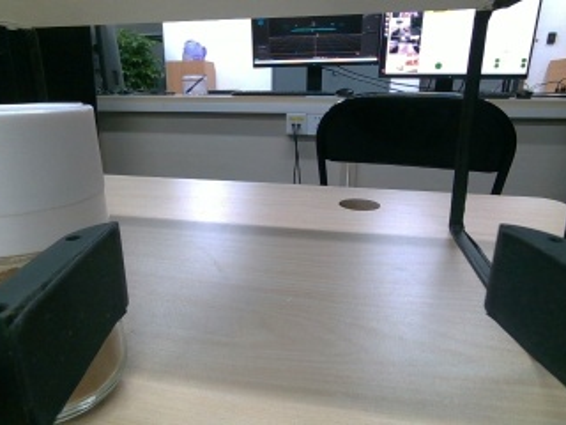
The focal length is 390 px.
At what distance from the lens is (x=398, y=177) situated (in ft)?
4.858

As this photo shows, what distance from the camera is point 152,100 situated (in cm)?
159.6

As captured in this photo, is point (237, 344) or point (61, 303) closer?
point (61, 303)

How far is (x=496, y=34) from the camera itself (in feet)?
5.152

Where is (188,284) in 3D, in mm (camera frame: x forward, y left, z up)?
(280, 70, -53)

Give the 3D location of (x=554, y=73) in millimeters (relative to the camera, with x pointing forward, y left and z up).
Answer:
(1802, -1253, 642)

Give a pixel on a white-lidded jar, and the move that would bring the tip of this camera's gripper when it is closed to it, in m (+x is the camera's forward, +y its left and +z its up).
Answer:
(9,204), offset (0.011, 0.096, 0.009)

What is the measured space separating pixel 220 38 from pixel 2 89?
3313 millimetres

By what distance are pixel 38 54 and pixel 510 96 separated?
154.3 cm

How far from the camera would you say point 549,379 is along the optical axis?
193mm

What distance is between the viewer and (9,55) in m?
1.293

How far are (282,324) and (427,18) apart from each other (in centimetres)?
173.1

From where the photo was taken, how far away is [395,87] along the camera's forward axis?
178.8cm

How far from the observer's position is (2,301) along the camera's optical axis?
0.055 metres

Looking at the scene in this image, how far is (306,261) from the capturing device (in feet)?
1.047

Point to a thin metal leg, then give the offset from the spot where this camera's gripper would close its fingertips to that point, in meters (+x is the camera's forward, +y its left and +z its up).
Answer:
[466,133], offset (0.252, -0.166, 0.080)

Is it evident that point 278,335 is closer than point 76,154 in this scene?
No

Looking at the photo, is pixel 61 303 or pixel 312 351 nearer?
pixel 61 303

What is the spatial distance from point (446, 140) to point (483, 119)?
0.279ft
